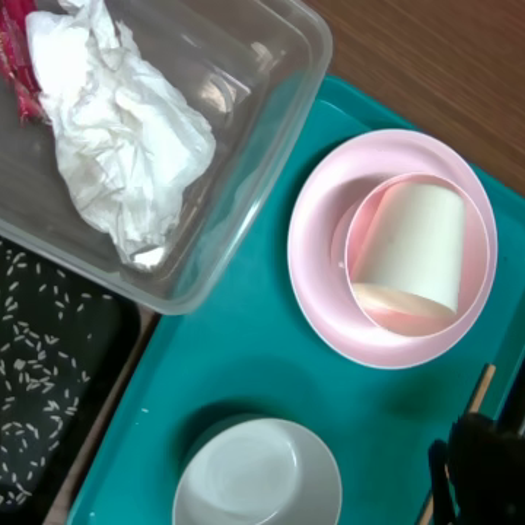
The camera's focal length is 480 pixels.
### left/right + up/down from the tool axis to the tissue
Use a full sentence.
Move 2 inches left and 0 inches up to align with the tissue.

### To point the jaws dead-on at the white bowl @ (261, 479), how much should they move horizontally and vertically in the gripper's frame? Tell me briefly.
Go 1 inch right and 9 inches down.

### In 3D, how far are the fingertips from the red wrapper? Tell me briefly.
11 inches, roughly.

